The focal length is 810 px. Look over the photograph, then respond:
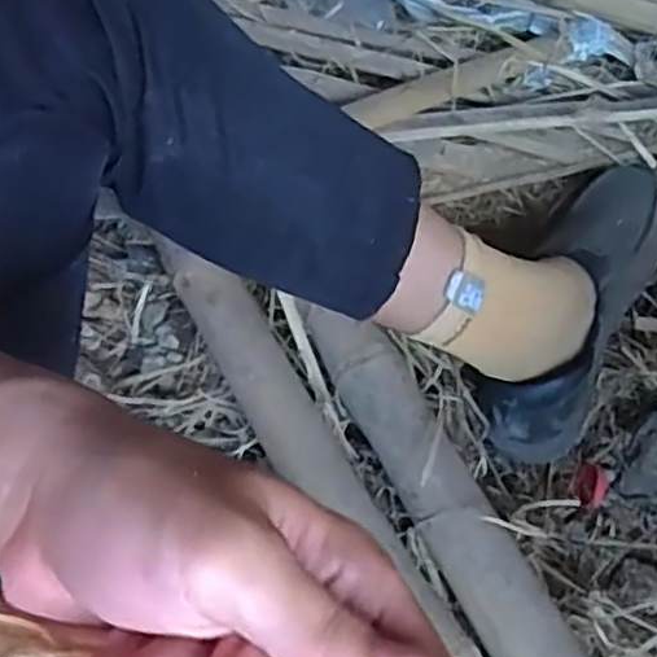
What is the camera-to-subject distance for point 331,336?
607mm

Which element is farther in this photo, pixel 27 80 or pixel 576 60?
pixel 576 60

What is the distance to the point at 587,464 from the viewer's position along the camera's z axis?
1.992ft

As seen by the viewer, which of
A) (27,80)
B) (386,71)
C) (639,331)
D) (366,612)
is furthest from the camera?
(386,71)

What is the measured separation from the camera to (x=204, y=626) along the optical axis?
0.197 meters

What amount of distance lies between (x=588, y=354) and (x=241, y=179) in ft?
0.936

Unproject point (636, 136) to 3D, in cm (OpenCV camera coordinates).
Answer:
(29.5, -18.3, 73.8)

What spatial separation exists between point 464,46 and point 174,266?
1.235 feet

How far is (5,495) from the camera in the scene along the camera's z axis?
239 millimetres

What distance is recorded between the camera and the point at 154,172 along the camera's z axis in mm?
458

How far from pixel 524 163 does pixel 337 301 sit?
0.286 meters

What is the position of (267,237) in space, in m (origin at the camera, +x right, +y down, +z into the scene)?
(-0.035, -0.055, 0.486)

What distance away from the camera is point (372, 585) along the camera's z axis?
0.694 ft

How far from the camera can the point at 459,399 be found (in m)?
0.613

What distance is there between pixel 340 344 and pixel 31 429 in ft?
1.235

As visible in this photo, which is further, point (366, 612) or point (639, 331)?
point (639, 331)

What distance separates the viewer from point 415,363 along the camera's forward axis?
61.9 centimetres

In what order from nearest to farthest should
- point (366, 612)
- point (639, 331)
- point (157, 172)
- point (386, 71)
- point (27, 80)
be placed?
point (366, 612)
point (27, 80)
point (157, 172)
point (639, 331)
point (386, 71)

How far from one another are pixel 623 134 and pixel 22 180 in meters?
0.557

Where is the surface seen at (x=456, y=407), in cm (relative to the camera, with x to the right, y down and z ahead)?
(9.8, 5.8, 61.3)

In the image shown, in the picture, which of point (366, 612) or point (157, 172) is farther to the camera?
point (157, 172)

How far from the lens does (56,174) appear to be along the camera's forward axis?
374 mm

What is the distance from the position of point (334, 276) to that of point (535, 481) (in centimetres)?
24.9
